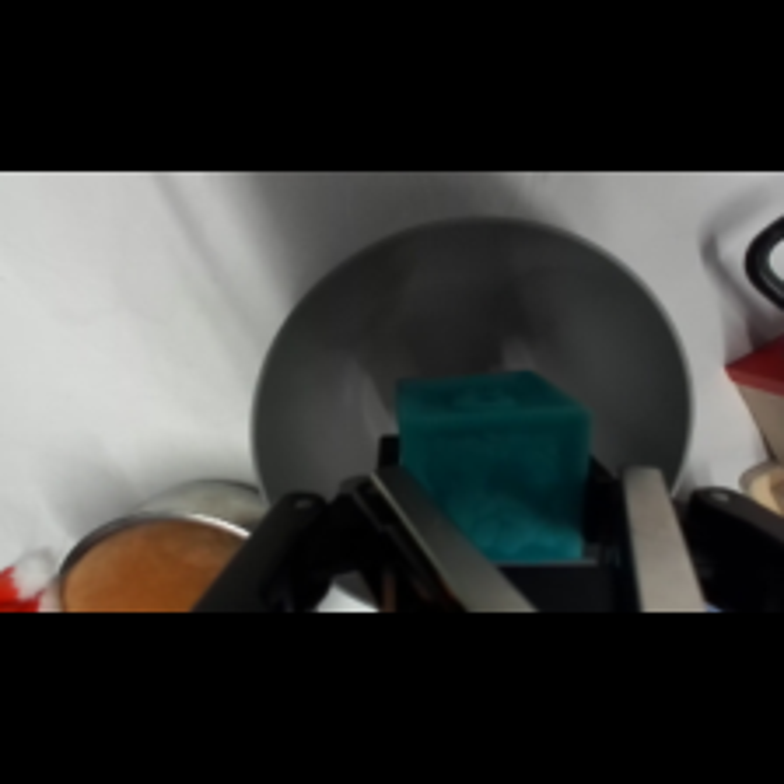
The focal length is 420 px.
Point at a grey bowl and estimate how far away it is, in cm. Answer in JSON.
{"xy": [334, 351], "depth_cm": 19.2}
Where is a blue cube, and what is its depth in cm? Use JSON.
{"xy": [491, 446], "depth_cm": 11.8}
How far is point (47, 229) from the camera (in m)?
0.198
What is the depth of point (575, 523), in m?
0.123
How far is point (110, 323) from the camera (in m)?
0.212
